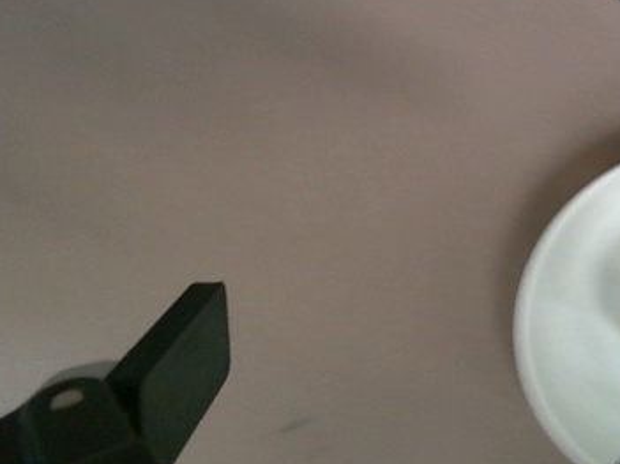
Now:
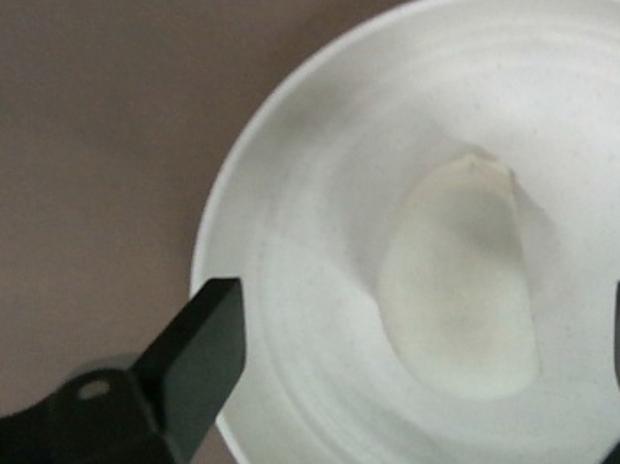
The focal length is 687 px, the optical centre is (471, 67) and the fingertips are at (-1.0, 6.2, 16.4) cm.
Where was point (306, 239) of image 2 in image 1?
[573, 302]
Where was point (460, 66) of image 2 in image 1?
out of view
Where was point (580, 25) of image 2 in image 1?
out of view
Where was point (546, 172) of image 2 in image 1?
out of view
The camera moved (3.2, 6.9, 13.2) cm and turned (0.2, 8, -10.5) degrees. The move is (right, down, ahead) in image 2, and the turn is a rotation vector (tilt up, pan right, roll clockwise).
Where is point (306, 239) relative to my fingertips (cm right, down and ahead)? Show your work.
Same point in image 1: (573, 302)
Lens distortion: small
With the camera's turn undone = (573, 302) rotated by (-0.2, -8, 10.5) degrees = (433, 309)
Parallax in x = 433 - 306 = 127 px
Pixels from centre = 433 - 471 = -38 px
Depth = (focal length * move right - pixels from centre * move ahead) / parallax = (687 * 3.2 - (-38) * 13.2) / 127 = (2198.4 - (-501.6)) / 127 = 2700 / 127 = 21.3 cm
Right of the camera = (x - centre x) * depth / focal length = (306 - 471) * 21.3 / 687 = -5.1 cm
Down from the camera = (y - centre y) * depth / focal length = (239 - 67) * 21.3 / 687 = 5.3 cm
From the fingertips = (right, down, depth) - fingertips = (-5.1, 5.3, 21.3) - (-1.0, 6.2, 16.4) = (-4.1, -0.9, 4.9) cm
Would the fingertips close on that exact spot? no
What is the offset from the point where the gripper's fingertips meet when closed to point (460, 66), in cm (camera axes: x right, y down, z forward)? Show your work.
Same point in image 1: out of view, so can't triangulate
Estimated depth ≈ 20.2 cm
Right of the camera = (x - centre x) * depth / focal length = (460 - 471) * 20.2 / 687 = -0.3 cm
Down from the camera = (y - centre y) * depth / focal length = (66 - 67) * 20.2 / 687 = 0.0 cm
From the fingertips = (right, down, depth) - fingertips = (-0.3, 0.0, 20.2) - (-1.0, 6.2, 16.4) = (0.7, -6.2, 3.8) cm
Would the fingertips close on that exact spot? no
